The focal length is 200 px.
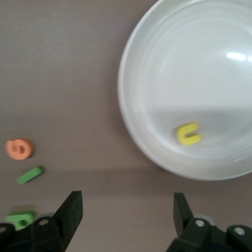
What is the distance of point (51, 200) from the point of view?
26.5cm

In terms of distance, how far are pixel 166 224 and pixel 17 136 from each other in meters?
0.215

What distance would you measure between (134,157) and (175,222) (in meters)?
0.111

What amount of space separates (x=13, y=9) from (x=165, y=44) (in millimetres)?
161

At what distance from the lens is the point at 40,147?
25.0 centimetres

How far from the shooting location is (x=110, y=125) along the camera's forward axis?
9.32 inches

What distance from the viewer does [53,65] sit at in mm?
227

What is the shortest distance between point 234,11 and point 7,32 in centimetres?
23.4

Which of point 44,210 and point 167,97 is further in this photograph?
point 44,210

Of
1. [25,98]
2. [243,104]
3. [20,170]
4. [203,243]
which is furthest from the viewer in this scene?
[20,170]

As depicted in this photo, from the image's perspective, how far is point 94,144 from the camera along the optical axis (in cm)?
24.4

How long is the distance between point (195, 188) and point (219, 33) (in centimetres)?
17.9

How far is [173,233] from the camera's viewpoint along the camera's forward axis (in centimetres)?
26.2

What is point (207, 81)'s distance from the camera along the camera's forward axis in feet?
0.695

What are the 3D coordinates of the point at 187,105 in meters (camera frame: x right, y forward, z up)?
(0.068, 0.219, 0.023)

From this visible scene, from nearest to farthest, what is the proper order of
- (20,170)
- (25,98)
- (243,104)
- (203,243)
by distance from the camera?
1. (203,243)
2. (243,104)
3. (25,98)
4. (20,170)

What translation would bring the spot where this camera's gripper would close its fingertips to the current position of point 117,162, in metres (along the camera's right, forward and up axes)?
(-0.012, 0.082, 0.017)

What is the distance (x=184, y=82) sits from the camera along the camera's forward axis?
0.214 meters

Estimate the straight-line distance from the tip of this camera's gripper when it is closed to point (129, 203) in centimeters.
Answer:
10.1

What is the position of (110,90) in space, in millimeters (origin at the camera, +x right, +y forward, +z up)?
(-17, 227, 40)

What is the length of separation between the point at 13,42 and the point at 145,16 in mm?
144

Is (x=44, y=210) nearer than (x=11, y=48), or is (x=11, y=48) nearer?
(x=11, y=48)

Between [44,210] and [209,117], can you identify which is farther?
[44,210]

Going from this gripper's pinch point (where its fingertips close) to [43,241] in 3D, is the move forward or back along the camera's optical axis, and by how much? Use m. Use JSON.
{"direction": "back", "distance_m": 0.067}

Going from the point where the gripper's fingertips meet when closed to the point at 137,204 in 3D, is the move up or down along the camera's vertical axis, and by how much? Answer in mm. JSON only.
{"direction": "down", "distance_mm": 40}

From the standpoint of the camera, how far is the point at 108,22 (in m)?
0.212

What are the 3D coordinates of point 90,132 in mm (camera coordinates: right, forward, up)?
(-41, 241, -8)
